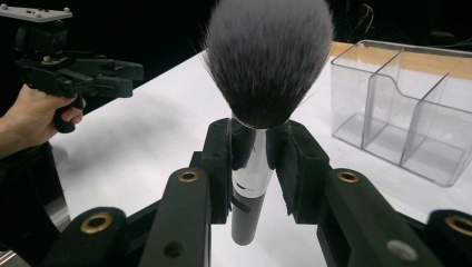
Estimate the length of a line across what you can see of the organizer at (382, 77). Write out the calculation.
Real size ≈ 12.1 cm
Opposite edges: (401, 45), (401, 166)
Size in the image = 166 - 45 = 121 px
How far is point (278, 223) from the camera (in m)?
0.239
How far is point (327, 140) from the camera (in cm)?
30.4
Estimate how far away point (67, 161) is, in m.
0.402
